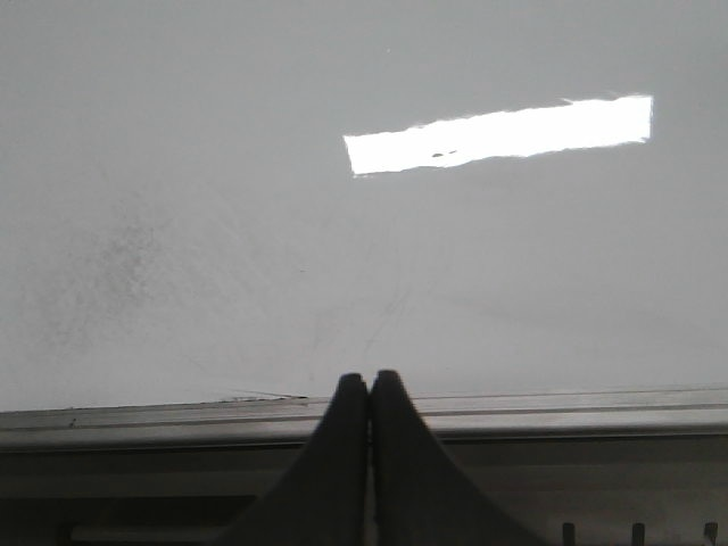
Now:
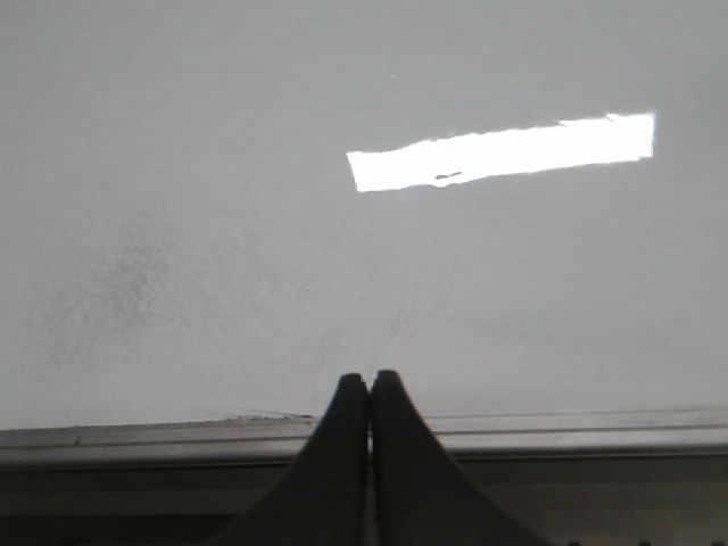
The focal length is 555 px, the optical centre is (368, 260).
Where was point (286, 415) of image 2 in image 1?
[281, 396]
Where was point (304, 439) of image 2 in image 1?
[299, 420]
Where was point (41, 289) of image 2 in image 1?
[33, 270]
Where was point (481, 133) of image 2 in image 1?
[478, 114]
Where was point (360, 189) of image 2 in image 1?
[355, 171]
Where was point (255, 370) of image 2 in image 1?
[250, 351]
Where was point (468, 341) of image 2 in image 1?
[463, 323]
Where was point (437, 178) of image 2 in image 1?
[434, 156]
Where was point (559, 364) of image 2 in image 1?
[554, 345]
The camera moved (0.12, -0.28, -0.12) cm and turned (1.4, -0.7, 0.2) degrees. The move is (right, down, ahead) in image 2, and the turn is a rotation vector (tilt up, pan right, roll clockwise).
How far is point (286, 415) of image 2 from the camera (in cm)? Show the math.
In image 1: (281, 396)
Lens distortion: small
With the camera's turn undone = (281, 396) rotated by (-1.4, 0.7, -0.2) degrees = (288, 410)
Shift in y = 410 − 415 = -5 px, too small to triangulate
Estimated depth ≈ 29.4 cm
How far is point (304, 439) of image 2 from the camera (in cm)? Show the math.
In image 1: (299, 420)
Lens distortion: small
With the camera's turn undone = (299, 420) rotated by (-1.4, 0.7, -0.2) degrees = (306, 435)
Shift in y = 435 − 439 = -4 px, too small to triangulate
Estimated depth ≈ 28.5 cm
